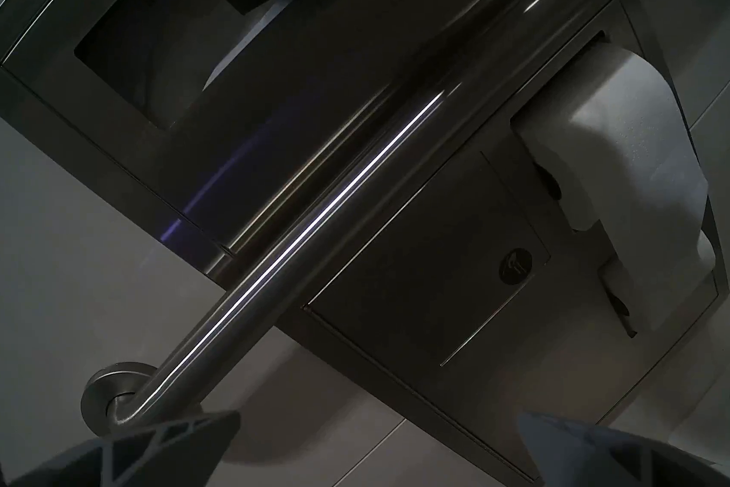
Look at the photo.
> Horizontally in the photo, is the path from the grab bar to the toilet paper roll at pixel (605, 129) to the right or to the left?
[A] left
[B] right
[B]
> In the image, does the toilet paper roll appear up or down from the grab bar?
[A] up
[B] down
[A]
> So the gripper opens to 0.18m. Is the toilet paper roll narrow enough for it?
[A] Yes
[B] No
[A]
